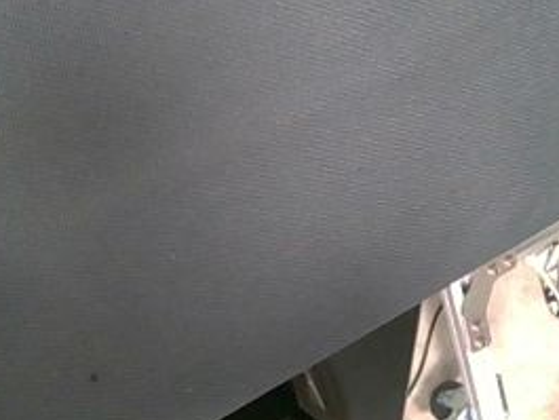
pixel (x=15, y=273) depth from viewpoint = 17 cm
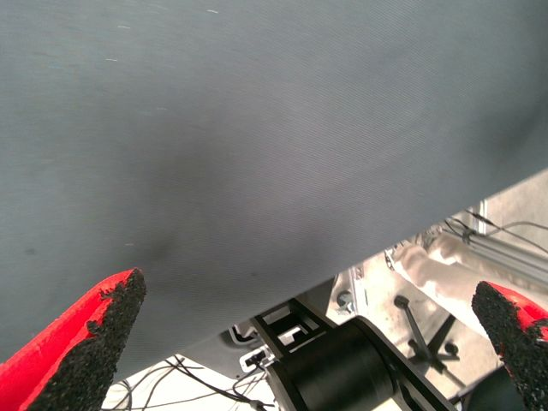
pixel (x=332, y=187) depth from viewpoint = 20 cm
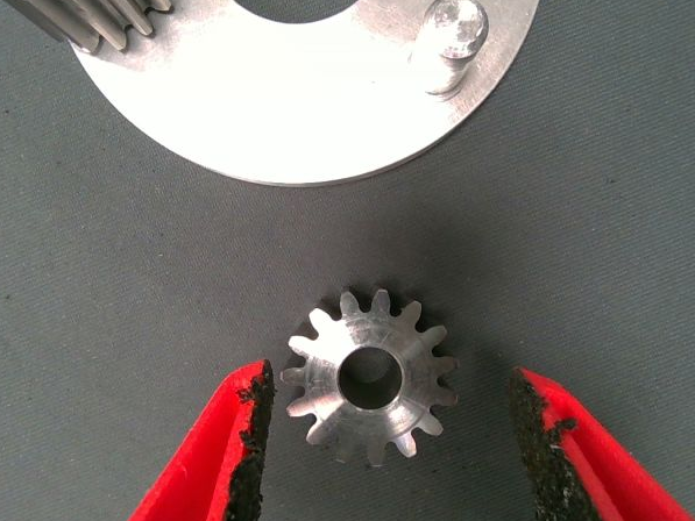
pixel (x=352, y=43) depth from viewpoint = 12 cm
